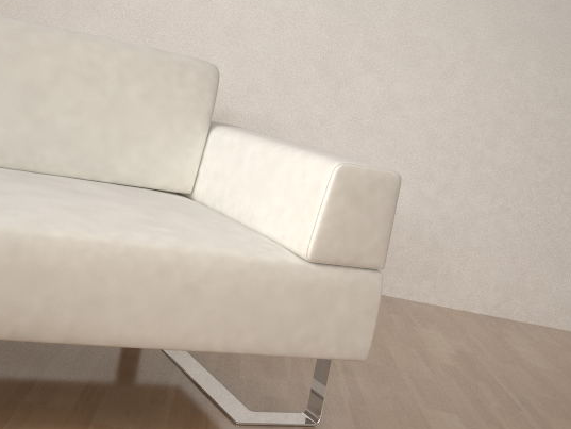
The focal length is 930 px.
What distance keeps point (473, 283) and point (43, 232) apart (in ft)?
8.01

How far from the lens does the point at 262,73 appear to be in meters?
3.60

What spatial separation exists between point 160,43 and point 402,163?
3.48ft

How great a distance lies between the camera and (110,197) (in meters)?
1.98

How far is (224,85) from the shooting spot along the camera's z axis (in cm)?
360

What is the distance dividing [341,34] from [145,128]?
1.52 meters

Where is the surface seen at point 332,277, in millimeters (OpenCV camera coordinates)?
(92, 120, 1865)

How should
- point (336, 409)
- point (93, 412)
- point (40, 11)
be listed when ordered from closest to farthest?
point (93, 412) < point (336, 409) < point (40, 11)

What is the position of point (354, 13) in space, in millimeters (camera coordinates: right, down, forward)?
(272, -785, 3585)

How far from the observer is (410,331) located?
10.5 ft

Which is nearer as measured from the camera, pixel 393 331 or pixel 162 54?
pixel 162 54

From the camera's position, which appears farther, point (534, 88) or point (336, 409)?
point (534, 88)

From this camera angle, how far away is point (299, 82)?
11.8ft

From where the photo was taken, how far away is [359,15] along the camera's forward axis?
359 cm

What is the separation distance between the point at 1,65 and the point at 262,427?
3.24ft

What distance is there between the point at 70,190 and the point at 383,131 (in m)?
1.90

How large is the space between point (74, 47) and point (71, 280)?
31.2 inches

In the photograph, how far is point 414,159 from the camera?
3668mm

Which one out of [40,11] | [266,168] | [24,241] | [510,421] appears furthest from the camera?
[40,11]

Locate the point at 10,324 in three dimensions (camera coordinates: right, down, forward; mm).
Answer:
(-460, 180, 1592)

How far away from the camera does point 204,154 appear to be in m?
2.35

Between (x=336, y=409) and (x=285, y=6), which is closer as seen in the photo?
(x=336, y=409)

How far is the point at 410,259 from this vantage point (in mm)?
3718
